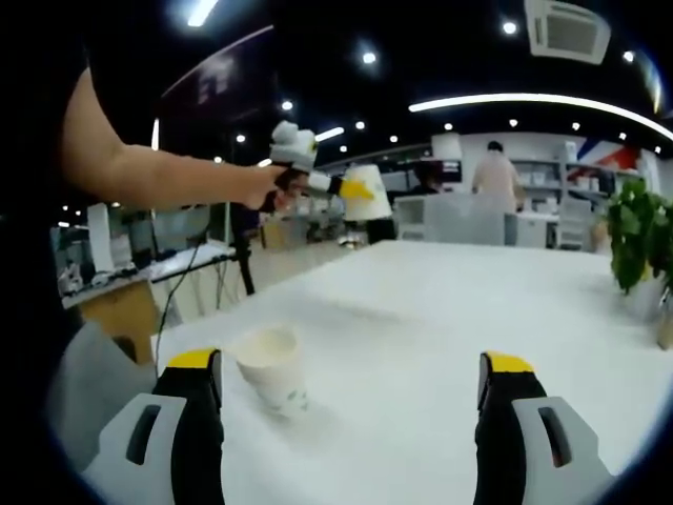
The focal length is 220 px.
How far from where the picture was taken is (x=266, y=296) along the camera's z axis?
63.6 cm

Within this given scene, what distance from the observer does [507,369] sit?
7.0 cm

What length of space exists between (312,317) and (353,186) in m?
0.308

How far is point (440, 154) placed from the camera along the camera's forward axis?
455.1 cm

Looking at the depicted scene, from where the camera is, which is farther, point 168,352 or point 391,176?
point 391,176

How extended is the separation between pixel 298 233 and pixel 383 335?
5.484m

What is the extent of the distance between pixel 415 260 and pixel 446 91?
354.8cm

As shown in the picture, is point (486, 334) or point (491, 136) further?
point (491, 136)

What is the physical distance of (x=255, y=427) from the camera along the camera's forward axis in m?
0.197

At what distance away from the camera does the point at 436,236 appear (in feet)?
3.665

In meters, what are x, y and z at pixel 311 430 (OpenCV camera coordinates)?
(-0.041, 0.204, 0.199)

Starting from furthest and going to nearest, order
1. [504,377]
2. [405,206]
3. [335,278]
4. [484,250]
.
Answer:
[405,206] → [484,250] → [335,278] → [504,377]

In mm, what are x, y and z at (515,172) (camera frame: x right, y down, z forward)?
(1784, -891, 1739)

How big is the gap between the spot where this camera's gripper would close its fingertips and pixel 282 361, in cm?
10.1

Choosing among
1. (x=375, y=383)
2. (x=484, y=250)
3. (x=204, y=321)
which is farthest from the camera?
(x=484, y=250)

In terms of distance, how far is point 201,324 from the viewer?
18.37 inches

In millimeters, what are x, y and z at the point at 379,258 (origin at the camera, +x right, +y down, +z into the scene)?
(134, 9, 933)

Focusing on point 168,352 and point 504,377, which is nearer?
point 504,377

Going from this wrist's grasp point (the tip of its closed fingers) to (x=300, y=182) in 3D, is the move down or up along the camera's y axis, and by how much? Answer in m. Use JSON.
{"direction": "up", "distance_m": 0.168}

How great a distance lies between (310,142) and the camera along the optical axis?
332 mm

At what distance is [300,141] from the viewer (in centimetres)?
32.2

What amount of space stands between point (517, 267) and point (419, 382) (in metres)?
0.616

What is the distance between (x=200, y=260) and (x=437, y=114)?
205.44 inches

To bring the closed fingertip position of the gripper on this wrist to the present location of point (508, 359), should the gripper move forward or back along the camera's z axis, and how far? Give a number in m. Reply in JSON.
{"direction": "back", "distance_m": 0.050}

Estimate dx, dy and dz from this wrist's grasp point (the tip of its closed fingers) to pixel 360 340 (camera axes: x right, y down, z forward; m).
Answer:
(0.012, 0.097, 0.257)

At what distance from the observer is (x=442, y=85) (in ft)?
8.252

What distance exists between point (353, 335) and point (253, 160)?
5.568m
